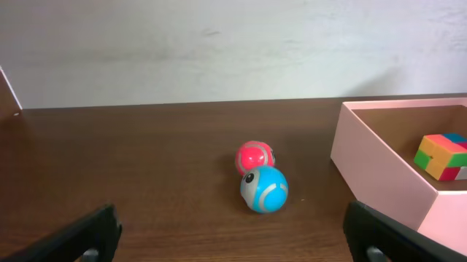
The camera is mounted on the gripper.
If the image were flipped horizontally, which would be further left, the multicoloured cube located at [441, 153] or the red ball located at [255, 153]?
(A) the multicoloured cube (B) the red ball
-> A
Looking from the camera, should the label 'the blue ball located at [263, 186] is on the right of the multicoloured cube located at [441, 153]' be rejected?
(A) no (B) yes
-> B
